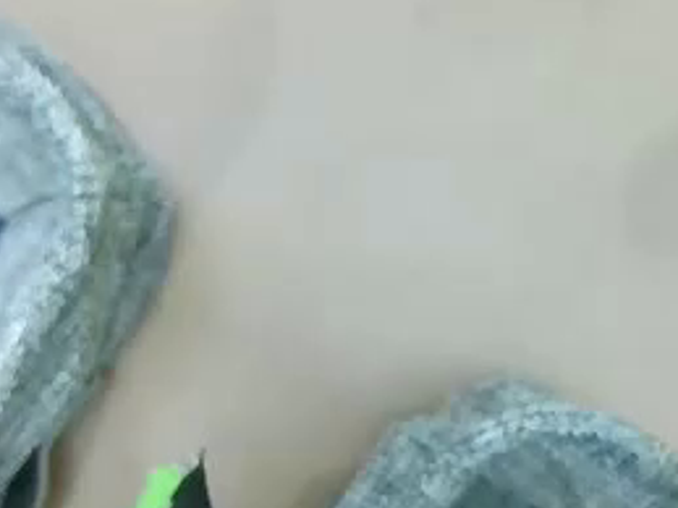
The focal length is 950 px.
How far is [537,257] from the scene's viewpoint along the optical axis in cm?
25.2

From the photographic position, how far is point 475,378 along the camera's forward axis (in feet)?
0.814

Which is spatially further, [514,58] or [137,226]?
[514,58]

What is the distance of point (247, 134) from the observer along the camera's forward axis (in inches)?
9.95

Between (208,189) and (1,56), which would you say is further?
(208,189)

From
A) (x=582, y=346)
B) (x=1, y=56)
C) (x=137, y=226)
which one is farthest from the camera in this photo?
(x=582, y=346)

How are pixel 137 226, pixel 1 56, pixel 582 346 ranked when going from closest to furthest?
pixel 1 56, pixel 137 226, pixel 582 346

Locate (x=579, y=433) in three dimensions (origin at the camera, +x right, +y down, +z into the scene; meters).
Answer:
(0.046, 0.035, 0.179)

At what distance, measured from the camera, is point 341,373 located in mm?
247

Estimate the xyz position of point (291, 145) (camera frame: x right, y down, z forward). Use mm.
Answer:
(-13, -29, 253)

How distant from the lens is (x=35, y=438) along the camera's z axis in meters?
0.206

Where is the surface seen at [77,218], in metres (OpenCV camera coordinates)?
(-0.048, -0.006, 0.171)

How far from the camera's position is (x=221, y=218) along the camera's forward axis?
0.821 feet

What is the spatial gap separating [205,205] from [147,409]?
0.055 metres

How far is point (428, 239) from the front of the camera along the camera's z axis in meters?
0.251

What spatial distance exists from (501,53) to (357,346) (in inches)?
3.50

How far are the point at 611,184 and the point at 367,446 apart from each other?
0.316 ft

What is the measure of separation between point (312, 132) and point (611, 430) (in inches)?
4.58

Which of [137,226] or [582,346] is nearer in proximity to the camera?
[137,226]

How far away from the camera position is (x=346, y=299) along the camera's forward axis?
0.817 feet

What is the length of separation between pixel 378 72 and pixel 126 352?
3.93 inches

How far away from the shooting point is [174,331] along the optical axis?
24.7 cm

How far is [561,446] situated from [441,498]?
0.089 ft
